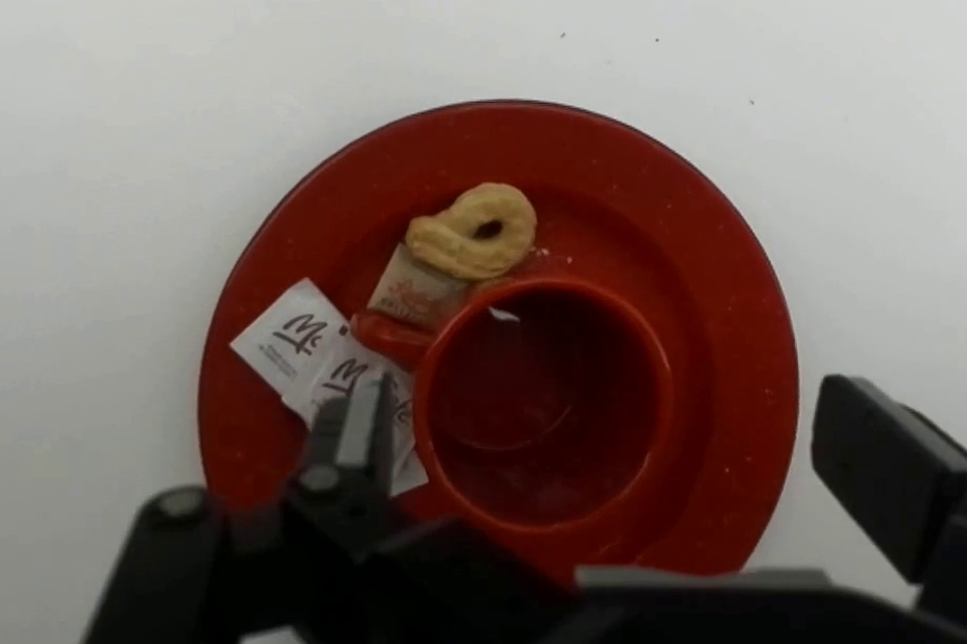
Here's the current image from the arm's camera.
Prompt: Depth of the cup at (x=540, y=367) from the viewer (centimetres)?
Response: 34.1 centimetres

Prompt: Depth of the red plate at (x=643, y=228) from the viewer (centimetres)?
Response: 32.9 centimetres

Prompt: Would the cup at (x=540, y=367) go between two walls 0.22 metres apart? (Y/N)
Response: Y

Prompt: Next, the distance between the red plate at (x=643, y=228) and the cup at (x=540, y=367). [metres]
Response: 0.075 metres

